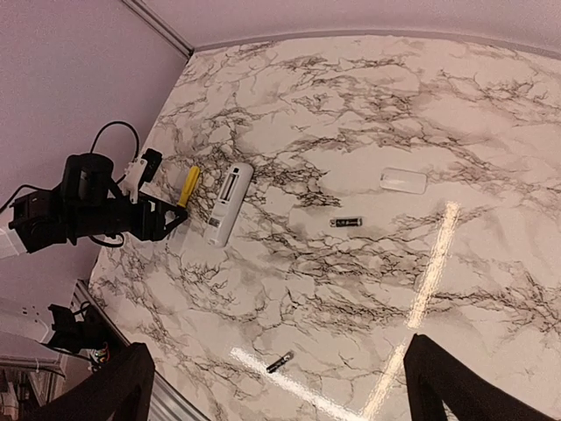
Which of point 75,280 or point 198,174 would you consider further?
point 75,280

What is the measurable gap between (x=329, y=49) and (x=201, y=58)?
378mm

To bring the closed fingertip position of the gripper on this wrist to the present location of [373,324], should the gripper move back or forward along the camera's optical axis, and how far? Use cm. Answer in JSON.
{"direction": "forward", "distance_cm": 23.7}

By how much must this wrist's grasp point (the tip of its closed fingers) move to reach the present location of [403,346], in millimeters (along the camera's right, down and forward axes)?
(149, 110, 210)

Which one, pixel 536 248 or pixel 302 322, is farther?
pixel 302 322

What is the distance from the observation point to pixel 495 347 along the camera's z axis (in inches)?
9.79

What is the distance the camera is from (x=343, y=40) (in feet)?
1.615

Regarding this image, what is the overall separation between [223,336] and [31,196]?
357 millimetres

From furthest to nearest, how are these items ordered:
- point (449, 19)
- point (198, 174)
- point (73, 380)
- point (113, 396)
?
point (73, 380) > point (198, 174) > point (449, 19) > point (113, 396)

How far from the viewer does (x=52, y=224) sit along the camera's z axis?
33.9cm

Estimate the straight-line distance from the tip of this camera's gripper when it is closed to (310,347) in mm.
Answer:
298

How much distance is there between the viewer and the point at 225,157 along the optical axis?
54.1cm

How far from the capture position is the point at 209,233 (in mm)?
479

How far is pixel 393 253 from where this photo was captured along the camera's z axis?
1.137 feet

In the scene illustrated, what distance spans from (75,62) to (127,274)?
523 millimetres

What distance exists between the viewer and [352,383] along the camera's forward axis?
0.317 meters

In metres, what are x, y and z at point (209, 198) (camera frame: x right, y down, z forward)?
(-0.114, -0.017, 0.529)

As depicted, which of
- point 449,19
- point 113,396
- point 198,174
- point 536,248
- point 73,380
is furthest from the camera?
point 73,380

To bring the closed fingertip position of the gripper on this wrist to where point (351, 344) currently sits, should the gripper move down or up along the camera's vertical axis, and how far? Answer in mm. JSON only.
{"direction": "down", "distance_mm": 115}

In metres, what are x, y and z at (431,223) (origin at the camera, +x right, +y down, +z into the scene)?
(0.192, 0.018, 0.333)

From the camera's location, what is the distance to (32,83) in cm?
49.6

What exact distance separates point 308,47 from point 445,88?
0.281 m

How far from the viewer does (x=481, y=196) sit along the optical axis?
308 mm

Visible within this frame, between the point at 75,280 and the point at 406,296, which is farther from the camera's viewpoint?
the point at 75,280

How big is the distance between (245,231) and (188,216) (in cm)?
13.9

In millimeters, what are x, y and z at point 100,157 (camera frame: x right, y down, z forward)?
(-250, -73, 383)

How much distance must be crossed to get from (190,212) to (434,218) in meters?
0.406
